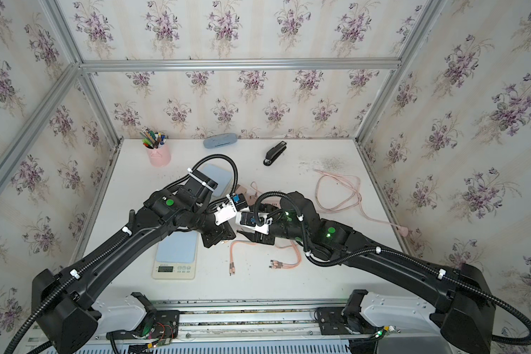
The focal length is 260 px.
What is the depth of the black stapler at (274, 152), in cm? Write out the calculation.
Opposite edges: (262, 163), (286, 142)
True span ≈ 14.9 cm
Span in pixels = √((286 - 262)² + (163 - 142)²) = 32 px
Distance = focal length · true span / span in pixels = 260 · 14.9 / 32 = 121.1 cm
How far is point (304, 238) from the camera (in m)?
0.549
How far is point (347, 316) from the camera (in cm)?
66.9
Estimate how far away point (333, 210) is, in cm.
97.9
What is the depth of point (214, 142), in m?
1.172
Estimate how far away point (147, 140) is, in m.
1.049
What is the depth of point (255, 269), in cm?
84.2
